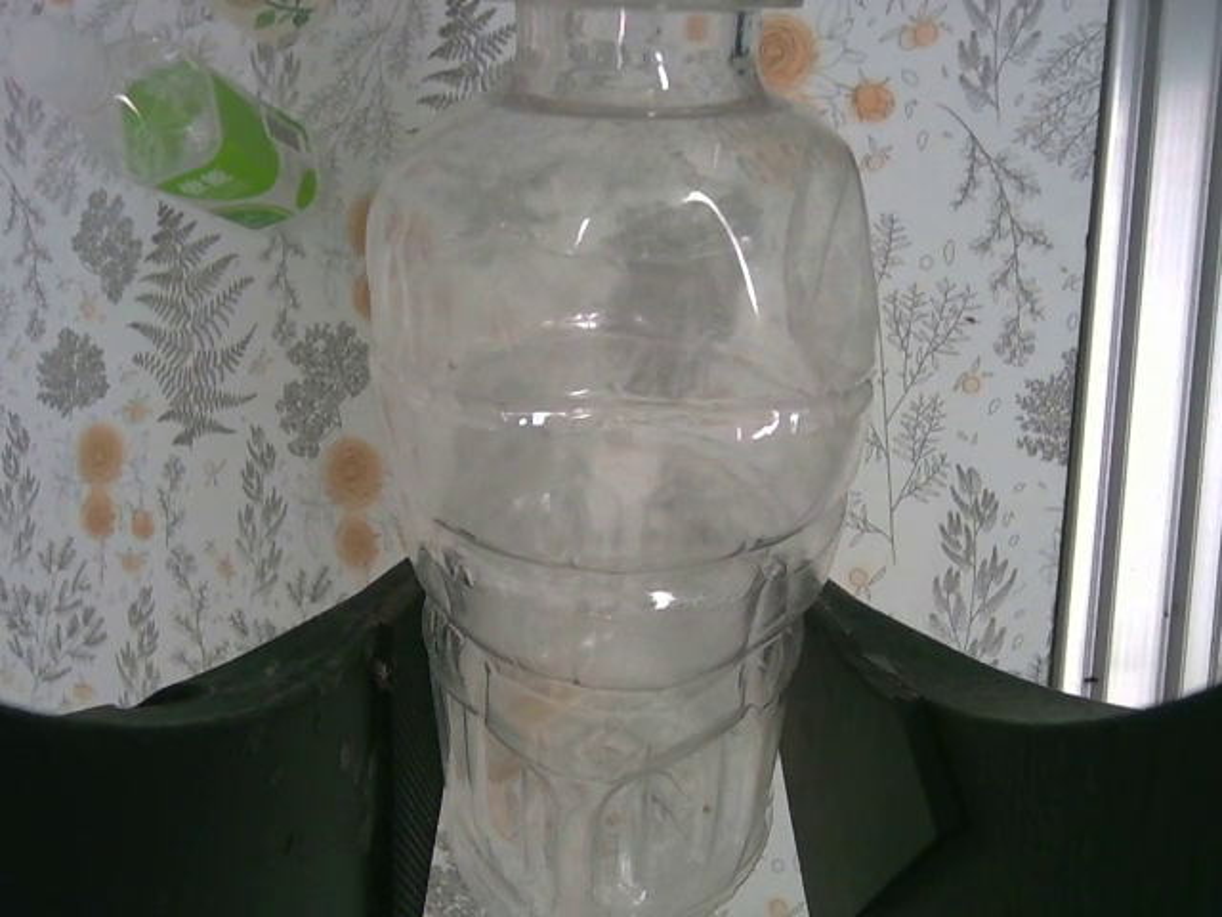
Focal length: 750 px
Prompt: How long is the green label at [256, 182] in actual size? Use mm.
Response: About 101 mm.

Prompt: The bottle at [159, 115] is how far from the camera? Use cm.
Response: Maybe 34.3 cm.

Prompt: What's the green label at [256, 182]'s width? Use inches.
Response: 2.3 in or so.

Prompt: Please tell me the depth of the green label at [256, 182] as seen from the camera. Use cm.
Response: Around 38.5 cm.

